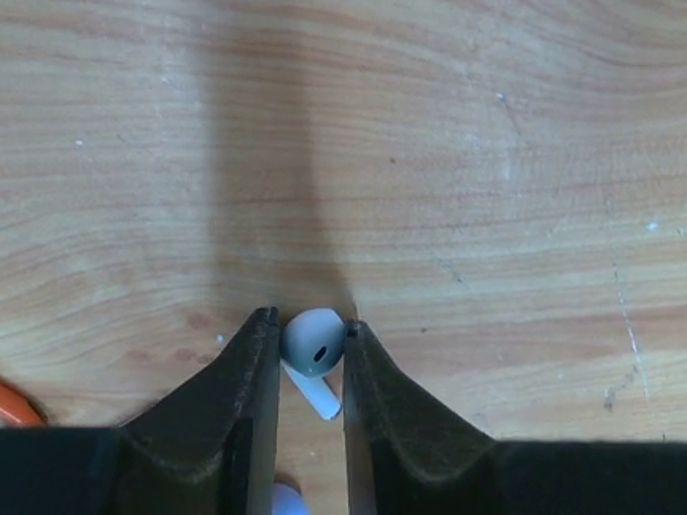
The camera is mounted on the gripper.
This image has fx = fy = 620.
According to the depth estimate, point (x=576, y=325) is 16 centimetres from the camera.
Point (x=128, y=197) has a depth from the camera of 13 centimetres.
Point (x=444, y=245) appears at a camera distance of 14 centimetres.
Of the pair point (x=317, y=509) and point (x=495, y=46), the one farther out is point (x=317, y=509).
